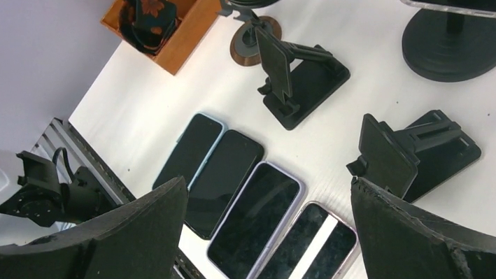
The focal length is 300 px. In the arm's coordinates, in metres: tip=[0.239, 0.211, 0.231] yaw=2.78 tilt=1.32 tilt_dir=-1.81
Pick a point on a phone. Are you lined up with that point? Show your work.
Phone: pixel (261, 211)
Where the gripper would land, going straight down: (355, 233)
Gap right in the image: about -0.112 m
Gap up in the image: about 0.034 m
Image right, in the arm's axes = (cos(yaw), sin(yaw)) = (cos(2.78), sin(2.78)) = (-0.935, 0.354)
Image up, in the arm's axes = (-sin(yaw), cos(yaw)) = (-0.354, -0.935)
Move = gap right * image right + gap up * image up = -0.112 * (-0.935, 0.354) + 0.034 * (-0.354, -0.935) = (0.093, -0.071) m
Goal = tip + move = (0.239, 0.211) + (0.093, -0.071) = (0.332, 0.140) m
Distance to move = sqrt(0.093^2 + (-0.071)^2) = 0.117 m
Lined up (within 0.02 m)? 0.117 >= 0.02, so no
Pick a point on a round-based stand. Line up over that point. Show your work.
Round-based stand: pixel (457, 45)
Where the gripper would land, going straight down: (355, 233)
Gap right in the image: about 0.138 m
Gap up in the image: about 0.194 m
Image right, in the arm's axes = (cos(yaw), sin(yaw)) = (cos(2.78), sin(2.78)) = (-0.935, 0.354)
Image up, in the arm's axes = (-sin(yaw), cos(yaw)) = (-0.354, -0.935)
Move = gap right * image right + gap up * image up = 0.138 * (-0.935, 0.354) + 0.194 * (-0.354, -0.935) = (-0.198, -0.133) m
Goal = tip + move = (0.239, 0.211) + (-0.198, -0.133) = (0.041, 0.078) m
Distance to move = sqrt((-0.198)^2 + (-0.133)^2) = 0.239 m
Lined up to begin with (within 0.02 m)? 0.239 >= 0.02, so no
